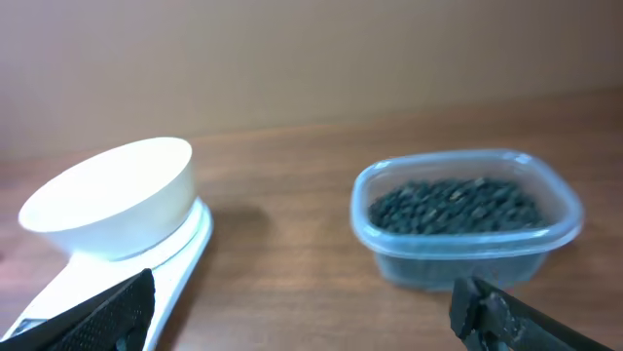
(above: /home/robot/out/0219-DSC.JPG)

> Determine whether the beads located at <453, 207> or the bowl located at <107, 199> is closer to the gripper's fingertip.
The beads
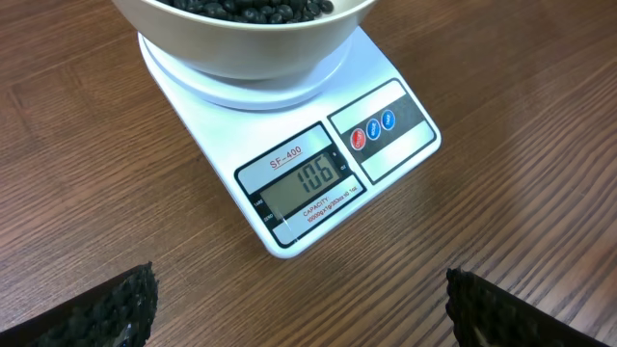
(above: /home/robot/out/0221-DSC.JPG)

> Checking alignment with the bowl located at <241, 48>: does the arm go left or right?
Left
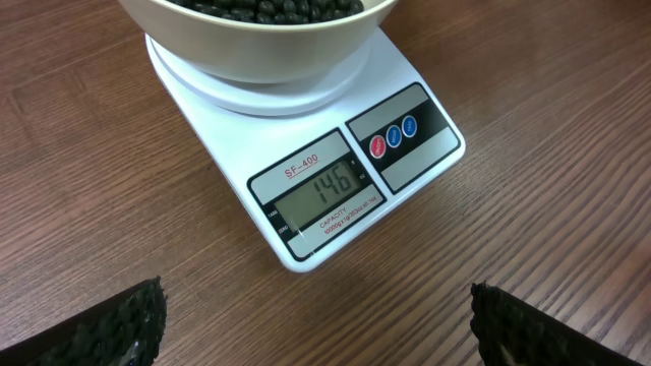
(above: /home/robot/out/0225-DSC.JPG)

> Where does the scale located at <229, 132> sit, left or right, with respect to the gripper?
Left
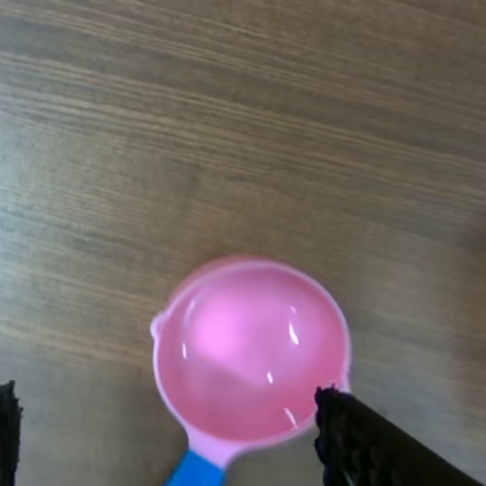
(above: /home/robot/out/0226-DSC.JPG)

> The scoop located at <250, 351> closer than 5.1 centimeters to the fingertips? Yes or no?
No
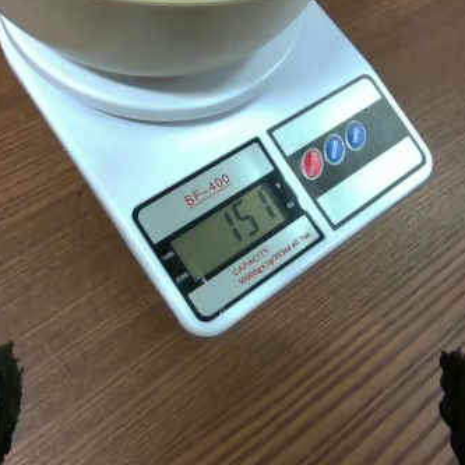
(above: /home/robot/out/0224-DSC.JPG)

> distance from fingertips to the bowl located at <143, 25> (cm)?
About 10.0 centimeters
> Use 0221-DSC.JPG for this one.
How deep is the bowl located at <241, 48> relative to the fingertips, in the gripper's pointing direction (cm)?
About 7.5 centimeters
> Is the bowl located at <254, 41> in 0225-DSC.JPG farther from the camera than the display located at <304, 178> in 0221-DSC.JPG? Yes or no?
No
